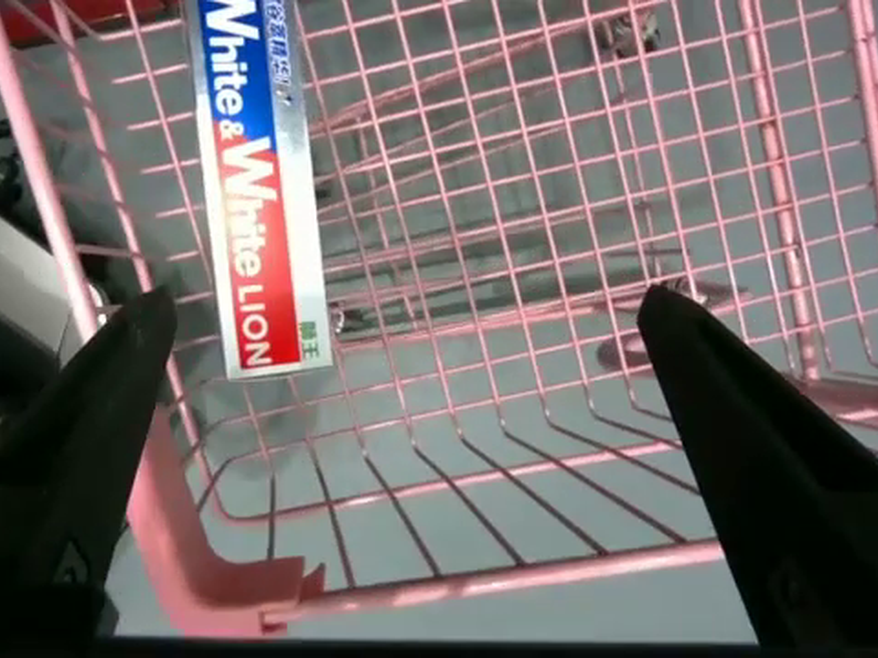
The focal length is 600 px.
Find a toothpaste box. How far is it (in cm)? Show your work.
Pixel: (244, 46)
Edges: (206, 190), (311, 179)
Size in pixels = √((311 − 206)² + (190 − 179)²) = 106 px
Physical size ≈ 4.7 cm
Depth = focal length × physical size ÷ size in pixels = 600 × 4.7 ÷ 106 = 26.6 cm
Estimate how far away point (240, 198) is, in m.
0.259
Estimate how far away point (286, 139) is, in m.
0.267
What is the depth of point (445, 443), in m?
0.896
